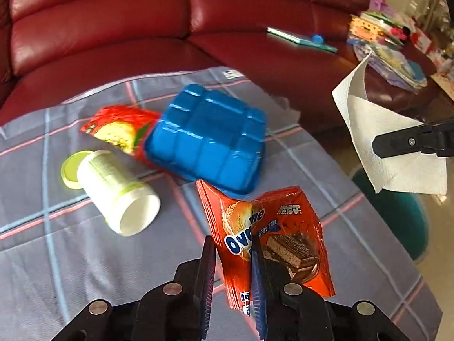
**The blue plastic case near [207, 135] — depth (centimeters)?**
Approx. 24.7 cm

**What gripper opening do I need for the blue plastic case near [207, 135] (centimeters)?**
Approx. 11.7 cm

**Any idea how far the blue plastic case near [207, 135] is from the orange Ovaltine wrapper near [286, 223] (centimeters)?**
Approx. 13.9 cm

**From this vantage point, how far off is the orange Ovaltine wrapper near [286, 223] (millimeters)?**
Approx. 146 mm

